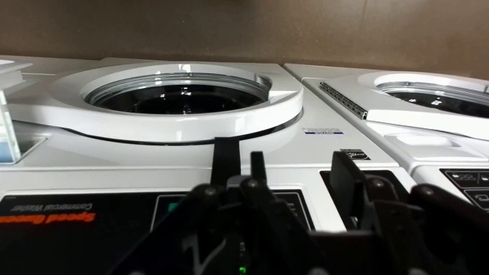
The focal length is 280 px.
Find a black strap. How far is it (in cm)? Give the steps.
Pixel: (226, 159)
Opposite edges: (212, 160), (240, 163)
Size in the image = √((240 - 212)² + (163 - 160)²) = 28 px
Real size ≈ 3.8 cm
Depth = focal length × real size / size in the image = 280 × 3.8 / 28 = 38.0 cm
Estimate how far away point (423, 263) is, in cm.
7.2
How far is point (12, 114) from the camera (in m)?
0.444
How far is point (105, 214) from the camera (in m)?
0.293
